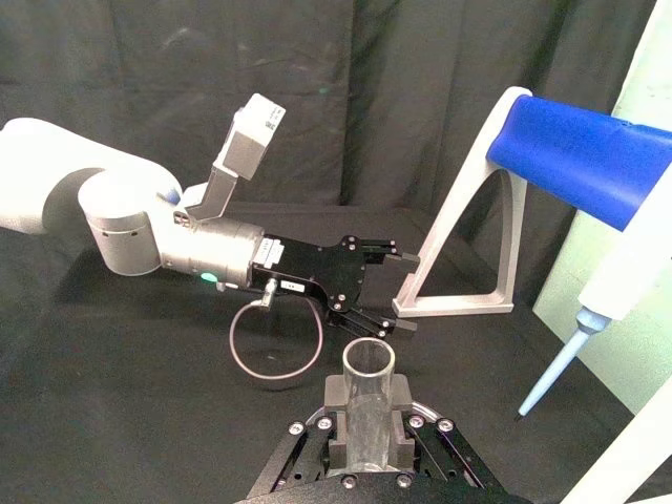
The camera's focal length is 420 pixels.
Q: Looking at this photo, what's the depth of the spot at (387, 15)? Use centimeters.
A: approximately 68.5cm
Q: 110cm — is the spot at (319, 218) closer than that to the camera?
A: yes
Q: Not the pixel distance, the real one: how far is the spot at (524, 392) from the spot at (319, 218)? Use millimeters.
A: approximately 455mm
